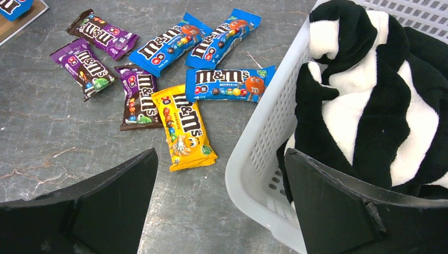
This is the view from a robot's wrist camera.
### Okay, so there's the yellow candy bag at <192, 153>. Is the white basket at <252, 203> closer to the camera than that, or farther?
Closer.

### Does the blue bag at <207, 54> have to move farther from or closer to the camera to get to the white basket at <252, 203>?
Closer.

### Toward the blue bag at <207, 54>, does the yellow candy bag at <192, 153> need to move up or down in the image?
Up.

### Would you say the blue bag at <207, 54> is narrower than 9 cm?
Yes.

### On screen, must the white basket at <252, 203> move down or up to reach the blue bag at <207, 54>?
Up.

